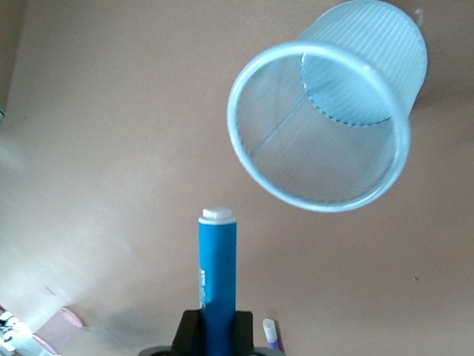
What's the overall length of the pale blue cup?
1. 2.7 cm
2. 12.0 cm
3. 5.7 cm
2. 12.0 cm

closer to camera: the pale blue cup or the blue marker?
1. the blue marker
2. the pale blue cup
1. the blue marker

gripper aperture needed for the pale blue cup?
1. 14.0 cm
2. 7.8 cm
2. 7.8 cm

Kindly provide the distance between the blue marker at (217,227) and the pale blue cup at (320,105).
1. 15.5 cm
2. 7.7 cm
3. 31.2 cm
4. 62.8 cm
1. 15.5 cm

